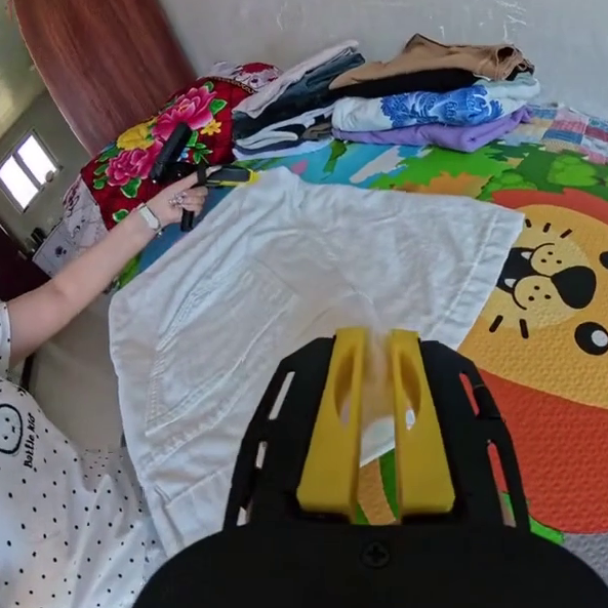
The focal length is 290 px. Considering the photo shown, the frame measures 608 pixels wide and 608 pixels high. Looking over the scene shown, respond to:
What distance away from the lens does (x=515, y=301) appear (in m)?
0.228

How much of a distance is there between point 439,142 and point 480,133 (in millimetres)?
84

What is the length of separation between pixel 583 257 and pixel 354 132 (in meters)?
0.612

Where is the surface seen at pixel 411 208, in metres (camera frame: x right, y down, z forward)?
(0.133, -0.126, 0.345)

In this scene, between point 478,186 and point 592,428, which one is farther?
point 478,186

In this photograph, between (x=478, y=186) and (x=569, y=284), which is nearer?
(x=569, y=284)

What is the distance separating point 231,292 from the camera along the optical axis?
402 millimetres

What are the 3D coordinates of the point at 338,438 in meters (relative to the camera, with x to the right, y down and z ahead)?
(0.008, 0.035, 0.070)

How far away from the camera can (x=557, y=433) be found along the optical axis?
14.1 cm

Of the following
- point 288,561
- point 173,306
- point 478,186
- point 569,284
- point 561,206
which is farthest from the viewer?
point 173,306

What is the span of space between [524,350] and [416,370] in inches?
7.38

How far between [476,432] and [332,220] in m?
0.383

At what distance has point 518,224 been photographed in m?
0.235

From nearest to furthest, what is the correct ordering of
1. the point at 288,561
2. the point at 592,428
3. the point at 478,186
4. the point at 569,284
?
1. the point at 288,561
2. the point at 592,428
3. the point at 569,284
4. the point at 478,186

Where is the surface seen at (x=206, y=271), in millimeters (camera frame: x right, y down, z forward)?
(-163, -55, 477)

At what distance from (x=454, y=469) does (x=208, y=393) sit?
0.278 m

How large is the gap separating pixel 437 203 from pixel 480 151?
0.901 feet

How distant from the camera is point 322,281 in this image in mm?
323

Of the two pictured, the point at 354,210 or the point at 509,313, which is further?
the point at 354,210

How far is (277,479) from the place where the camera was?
6.3 centimetres

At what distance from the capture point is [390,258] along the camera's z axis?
312 millimetres

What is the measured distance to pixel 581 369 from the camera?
0.156m

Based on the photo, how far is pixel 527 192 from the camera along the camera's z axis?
0.319 metres
